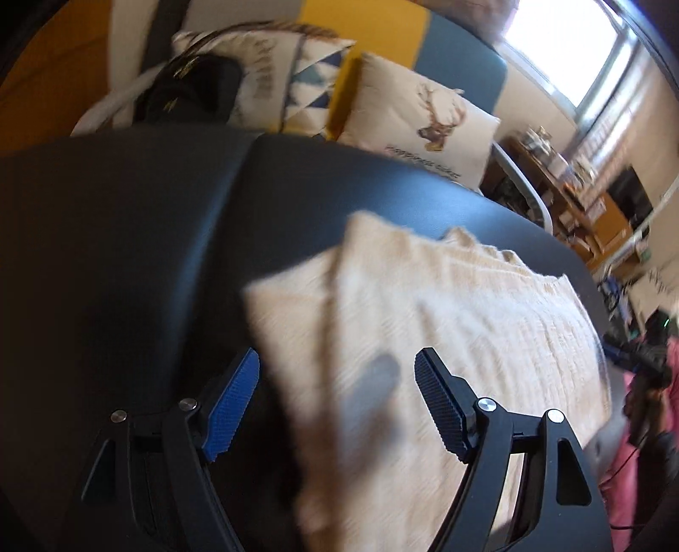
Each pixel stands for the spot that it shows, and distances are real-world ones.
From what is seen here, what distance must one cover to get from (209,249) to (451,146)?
0.758 meters

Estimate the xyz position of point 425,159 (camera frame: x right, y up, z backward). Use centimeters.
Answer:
(27.1, 37.1, -68.3)

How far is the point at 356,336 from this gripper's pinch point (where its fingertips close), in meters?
0.014

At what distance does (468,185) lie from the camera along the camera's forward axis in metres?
0.760

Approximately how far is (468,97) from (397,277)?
893 millimetres

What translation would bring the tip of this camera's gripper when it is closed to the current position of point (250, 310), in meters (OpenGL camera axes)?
(-0.044, 0.021, -0.001)

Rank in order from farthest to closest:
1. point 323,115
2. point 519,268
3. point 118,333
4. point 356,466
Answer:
point 323,115, point 519,268, point 118,333, point 356,466

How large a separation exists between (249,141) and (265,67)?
425 millimetres

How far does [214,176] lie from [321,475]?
25.4cm

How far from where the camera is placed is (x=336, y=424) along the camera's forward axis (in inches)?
4.04

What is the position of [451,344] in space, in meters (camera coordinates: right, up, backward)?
(0.071, -0.037, -0.145)

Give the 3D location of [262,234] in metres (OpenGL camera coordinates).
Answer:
(-0.058, 0.039, -0.198)

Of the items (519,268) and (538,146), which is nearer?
(519,268)

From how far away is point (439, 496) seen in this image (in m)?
0.092

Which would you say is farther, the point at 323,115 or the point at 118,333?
the point at 323,115

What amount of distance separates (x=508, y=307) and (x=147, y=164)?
15.22 inches

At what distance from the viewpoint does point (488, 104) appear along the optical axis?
25.97 inches

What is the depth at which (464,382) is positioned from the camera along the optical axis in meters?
0.084

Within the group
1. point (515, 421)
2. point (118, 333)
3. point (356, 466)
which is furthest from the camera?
point (118, 333)

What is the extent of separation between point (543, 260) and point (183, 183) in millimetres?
514

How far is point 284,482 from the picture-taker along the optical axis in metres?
0.111

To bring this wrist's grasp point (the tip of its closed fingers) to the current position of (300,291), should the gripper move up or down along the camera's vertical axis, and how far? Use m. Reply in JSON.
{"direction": "up", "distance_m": 0.031}

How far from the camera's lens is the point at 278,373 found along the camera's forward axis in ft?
0.384

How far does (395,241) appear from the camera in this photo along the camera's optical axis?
0.186 meters

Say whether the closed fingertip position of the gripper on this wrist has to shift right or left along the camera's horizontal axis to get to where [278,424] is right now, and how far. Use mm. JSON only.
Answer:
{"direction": "left", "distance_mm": 32}

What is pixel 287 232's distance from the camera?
206 millimetres

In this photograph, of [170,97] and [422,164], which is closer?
[170,97]
